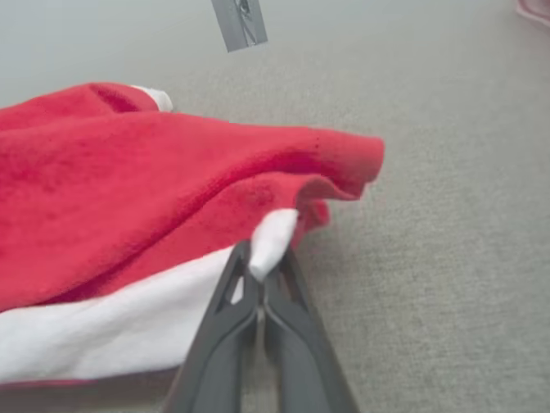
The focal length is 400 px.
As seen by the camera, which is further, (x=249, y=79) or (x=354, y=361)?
(x=249, y=79)

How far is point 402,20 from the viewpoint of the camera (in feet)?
1.093

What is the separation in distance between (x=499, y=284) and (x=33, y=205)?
184 mm

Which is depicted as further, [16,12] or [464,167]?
[16,12]

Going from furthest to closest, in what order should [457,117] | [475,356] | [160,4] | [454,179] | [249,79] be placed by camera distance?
[160,4] → [249,79] → [457,117] → [454,179] → [475,356]

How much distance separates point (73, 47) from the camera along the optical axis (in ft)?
2.214

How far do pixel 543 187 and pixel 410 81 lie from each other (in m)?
0.110

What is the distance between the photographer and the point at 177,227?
0.463ft

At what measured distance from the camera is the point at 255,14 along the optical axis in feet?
2.143

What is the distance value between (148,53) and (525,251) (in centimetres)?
67.7

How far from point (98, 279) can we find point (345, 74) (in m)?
0.209

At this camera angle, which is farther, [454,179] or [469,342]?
[454,179]

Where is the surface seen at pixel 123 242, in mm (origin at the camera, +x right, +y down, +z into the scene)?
(-55, 13, 143)

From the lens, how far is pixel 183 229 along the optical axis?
0.139 metres

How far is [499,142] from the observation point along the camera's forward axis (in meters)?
0.189

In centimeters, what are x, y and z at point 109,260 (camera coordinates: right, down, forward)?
(-6.1, 2.0, 14.4)

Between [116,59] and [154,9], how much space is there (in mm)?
113

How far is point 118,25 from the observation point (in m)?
0.655

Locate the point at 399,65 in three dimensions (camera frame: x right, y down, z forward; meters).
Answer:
(0.081, -0.091, 0.268)

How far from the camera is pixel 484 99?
8.50 inches

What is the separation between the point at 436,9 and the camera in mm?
335

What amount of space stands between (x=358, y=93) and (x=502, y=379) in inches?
7.04

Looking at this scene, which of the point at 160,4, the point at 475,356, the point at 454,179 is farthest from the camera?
the point at 160,4
